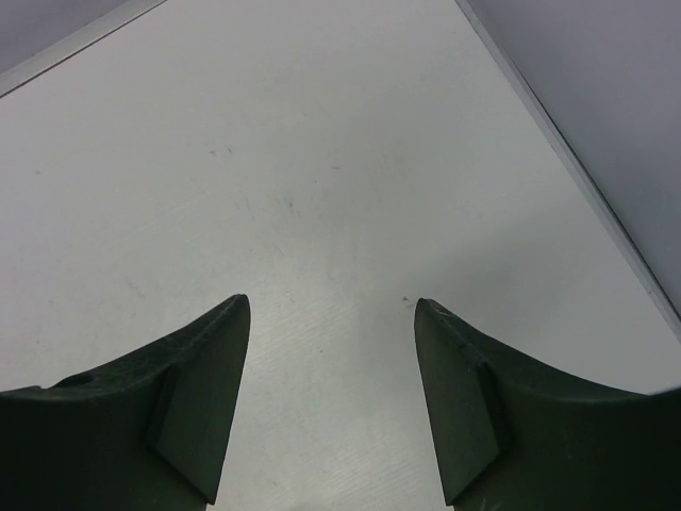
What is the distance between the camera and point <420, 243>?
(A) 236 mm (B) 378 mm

B

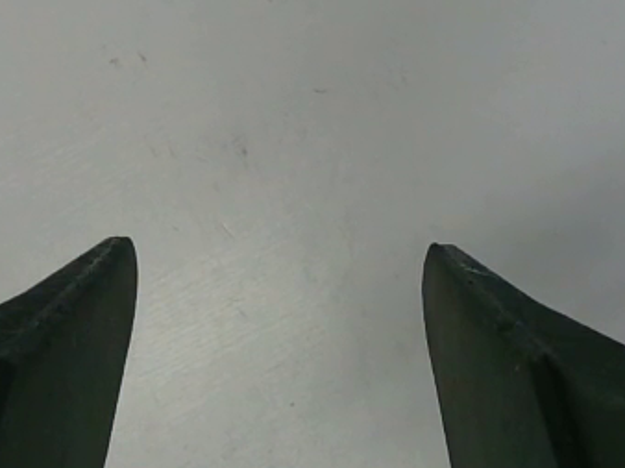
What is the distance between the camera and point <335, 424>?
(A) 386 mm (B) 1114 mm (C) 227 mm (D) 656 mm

A

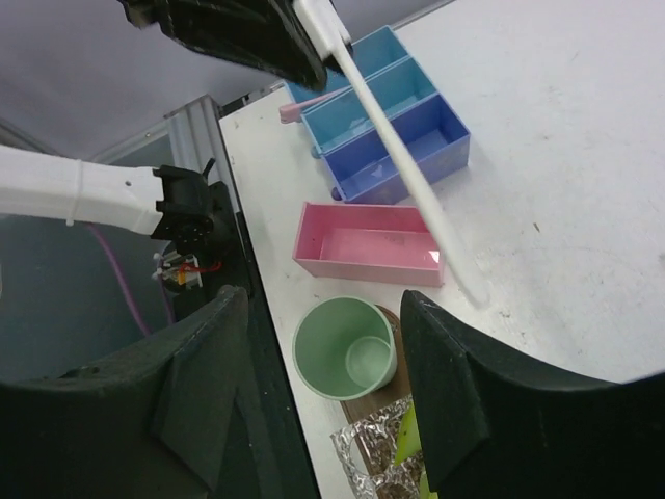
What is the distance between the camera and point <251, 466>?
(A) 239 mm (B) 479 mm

B

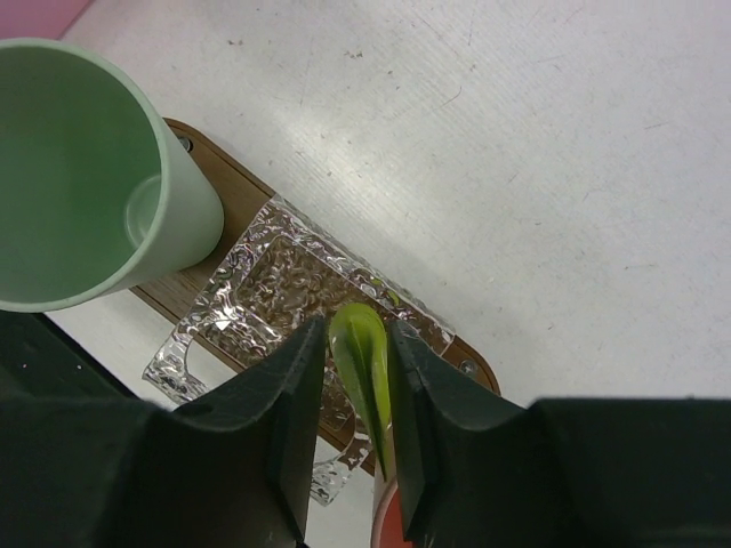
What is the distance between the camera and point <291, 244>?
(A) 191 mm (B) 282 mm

A

